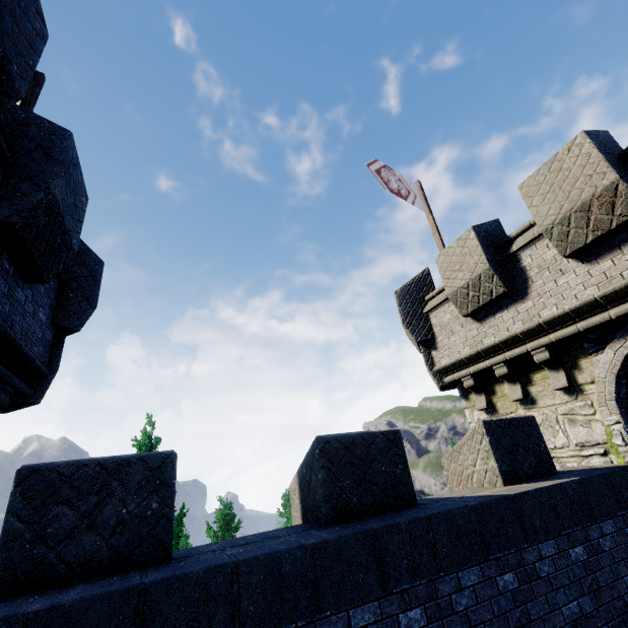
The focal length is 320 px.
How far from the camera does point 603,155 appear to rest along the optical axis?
5410 millimetres

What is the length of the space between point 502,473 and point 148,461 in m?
5.01

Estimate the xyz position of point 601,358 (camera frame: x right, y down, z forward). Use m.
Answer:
(5.41, 0.84, 6.11)

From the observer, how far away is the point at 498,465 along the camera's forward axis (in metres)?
5.10

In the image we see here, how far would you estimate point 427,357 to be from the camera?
31.0 ft

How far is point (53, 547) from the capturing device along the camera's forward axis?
9.39ft

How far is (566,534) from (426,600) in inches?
93.5

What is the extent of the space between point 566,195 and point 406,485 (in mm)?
5787

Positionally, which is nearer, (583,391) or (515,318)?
(583,391)

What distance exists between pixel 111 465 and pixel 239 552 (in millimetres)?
1530

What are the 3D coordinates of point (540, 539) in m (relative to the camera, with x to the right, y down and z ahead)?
(2.80, 2.78, 4.03)

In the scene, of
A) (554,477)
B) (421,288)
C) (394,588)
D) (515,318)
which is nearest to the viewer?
(394,588)

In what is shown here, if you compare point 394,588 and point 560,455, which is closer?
point 394,588

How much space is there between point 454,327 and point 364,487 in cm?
587

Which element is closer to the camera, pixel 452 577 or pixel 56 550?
pixel 56 550

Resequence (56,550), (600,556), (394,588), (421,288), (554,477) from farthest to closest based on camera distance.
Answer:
1. (421,288)
2. (554,477)
3. (600,556)
4. (394,588)
5. (56,550)

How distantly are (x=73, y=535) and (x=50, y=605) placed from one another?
72 centimetres

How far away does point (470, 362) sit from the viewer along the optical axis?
8.30m

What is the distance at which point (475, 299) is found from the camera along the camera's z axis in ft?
25.5

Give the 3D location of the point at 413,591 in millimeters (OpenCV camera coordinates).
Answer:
(980, 2730, 3222)

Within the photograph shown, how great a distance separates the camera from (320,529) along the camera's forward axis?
12.1ft

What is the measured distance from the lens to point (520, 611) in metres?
3.54

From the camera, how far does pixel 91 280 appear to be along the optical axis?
22.3ft
